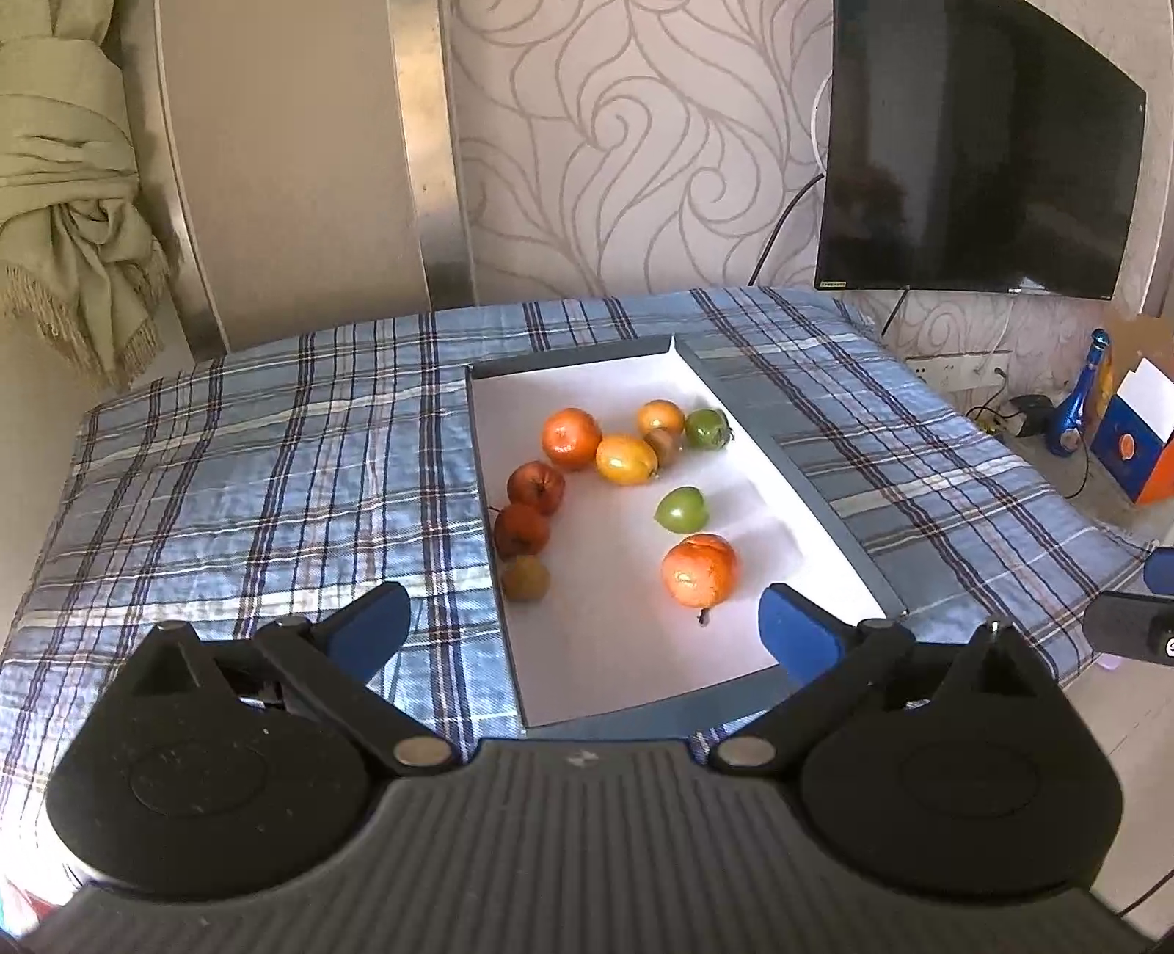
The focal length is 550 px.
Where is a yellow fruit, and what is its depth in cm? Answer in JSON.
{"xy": [625, 459], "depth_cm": 33.2}
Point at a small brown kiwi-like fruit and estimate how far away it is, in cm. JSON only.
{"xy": [523, 577], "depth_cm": 27.4}
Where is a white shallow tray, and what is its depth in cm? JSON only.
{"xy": [609, 641], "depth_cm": 25.8}
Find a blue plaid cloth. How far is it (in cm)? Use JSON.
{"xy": [279, 478], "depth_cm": 37.9}
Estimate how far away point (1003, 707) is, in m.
0.052
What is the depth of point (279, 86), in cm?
42.6
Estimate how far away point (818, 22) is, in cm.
50.8
